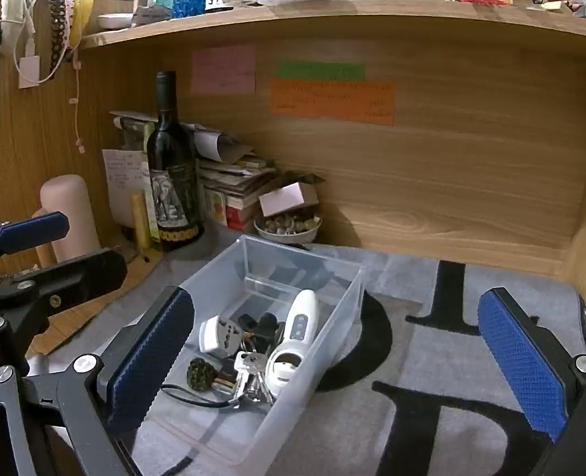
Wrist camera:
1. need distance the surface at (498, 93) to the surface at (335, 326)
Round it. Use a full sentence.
Measured point to point, the surface at (498, 93) and the surface at (335, 326) are 0.38 metres apart.
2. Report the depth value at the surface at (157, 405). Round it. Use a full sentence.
The camera depth at the surface at (157, 405) is 0.29 metres.
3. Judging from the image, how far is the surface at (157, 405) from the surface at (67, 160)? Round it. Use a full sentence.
A string stretched from the surface at (157, 405) to the surface at (67, 160) would measure 0.41 metres.
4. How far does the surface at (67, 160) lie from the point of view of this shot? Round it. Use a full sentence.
The camera depth at the surface at (67, 160) is 0.47 metres.
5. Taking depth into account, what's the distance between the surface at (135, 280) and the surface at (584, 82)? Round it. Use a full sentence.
As the crow flies, the surface at (135, 280) to the surface at (584, 82) is 0.73 metres.
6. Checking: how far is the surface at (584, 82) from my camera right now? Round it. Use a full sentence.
Measured from the camera, the surface at (584, 82) is 0.31 metres away.
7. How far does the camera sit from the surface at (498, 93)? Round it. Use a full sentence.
The surface at (498, 93) sits 0.38 metres from the camera.
